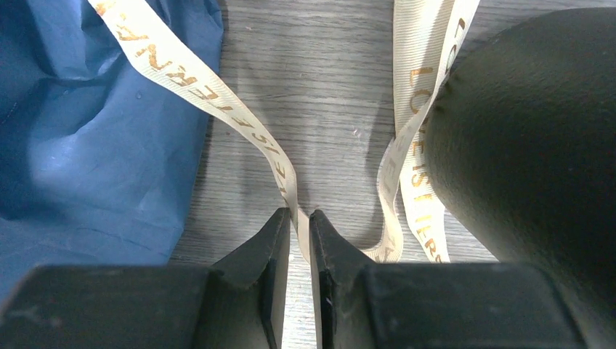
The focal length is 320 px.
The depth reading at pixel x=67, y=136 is 10.9 cm.
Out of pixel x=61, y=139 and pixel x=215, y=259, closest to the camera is pixel x=61, y=139.
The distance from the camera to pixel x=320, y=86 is 14.3 cm.
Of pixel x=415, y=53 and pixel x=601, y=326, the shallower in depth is pixel x=601, y=326.
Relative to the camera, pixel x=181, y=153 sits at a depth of 13.3 cm.
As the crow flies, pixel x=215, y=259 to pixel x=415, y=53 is 14.8 cm.
